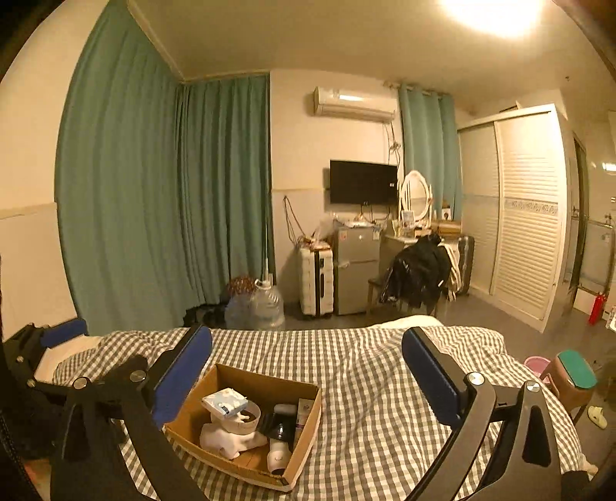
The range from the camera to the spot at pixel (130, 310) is 1119 millimeters.
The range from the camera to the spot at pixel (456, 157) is 2293 millimeters.
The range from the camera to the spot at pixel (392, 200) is 2339 millimeters.
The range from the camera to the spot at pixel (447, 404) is 61 millimeters.
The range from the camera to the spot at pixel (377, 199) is 2315 millimeters.
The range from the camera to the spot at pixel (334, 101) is 1945 millimeters.
